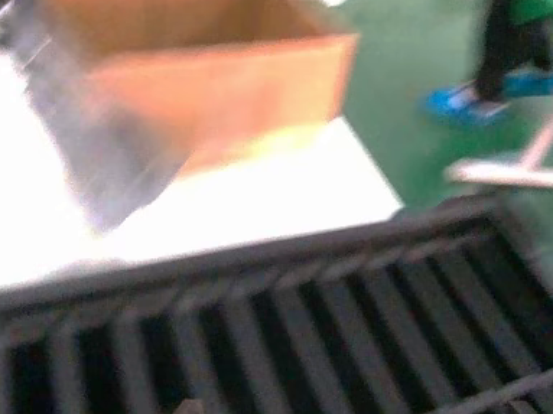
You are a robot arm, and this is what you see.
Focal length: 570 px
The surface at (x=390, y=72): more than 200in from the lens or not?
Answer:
no
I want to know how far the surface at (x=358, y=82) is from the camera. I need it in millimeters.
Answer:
The depth is 2280mm.
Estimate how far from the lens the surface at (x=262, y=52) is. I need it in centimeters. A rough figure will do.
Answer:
Depth: 60cm.
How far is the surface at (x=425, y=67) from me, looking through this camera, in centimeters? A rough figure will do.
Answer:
The surface at (x=425, y=67) sits about 247cm away.
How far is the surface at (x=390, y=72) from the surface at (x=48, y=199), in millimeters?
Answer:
It comes to 1987mm.
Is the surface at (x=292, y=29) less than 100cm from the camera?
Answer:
yes
